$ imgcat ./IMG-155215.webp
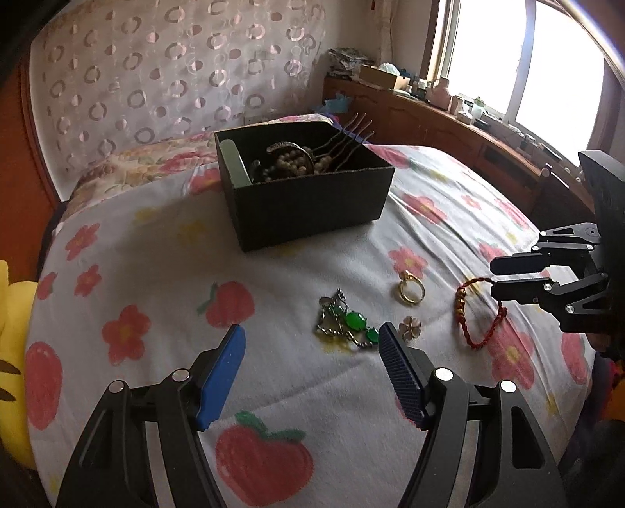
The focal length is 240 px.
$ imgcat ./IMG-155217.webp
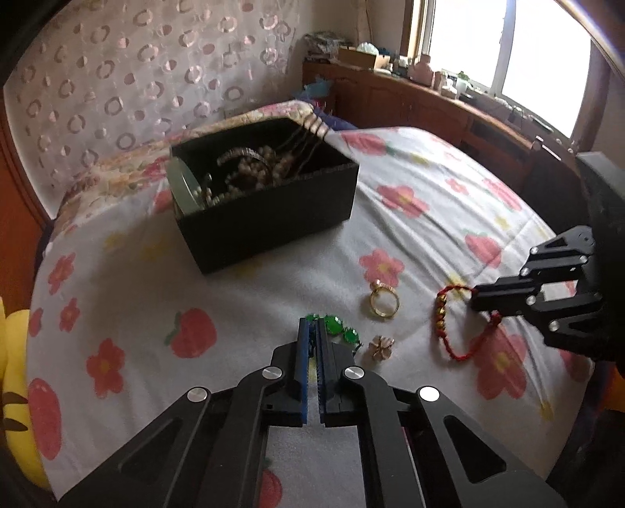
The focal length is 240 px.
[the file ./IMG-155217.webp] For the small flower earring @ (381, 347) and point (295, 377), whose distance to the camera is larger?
the small flower earring @ (381, 347)

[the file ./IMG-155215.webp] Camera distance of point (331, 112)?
about 153.3 cm

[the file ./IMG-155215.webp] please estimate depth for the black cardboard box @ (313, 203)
about 16.6 cm

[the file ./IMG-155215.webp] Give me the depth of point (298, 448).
about 9.6 cm

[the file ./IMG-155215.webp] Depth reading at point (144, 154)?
about 83.9 cm

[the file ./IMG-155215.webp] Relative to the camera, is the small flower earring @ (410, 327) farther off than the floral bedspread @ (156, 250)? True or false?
false

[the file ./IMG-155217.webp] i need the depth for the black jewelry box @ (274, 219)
about 15.6 cm

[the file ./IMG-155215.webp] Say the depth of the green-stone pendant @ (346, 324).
about 14.5 cm

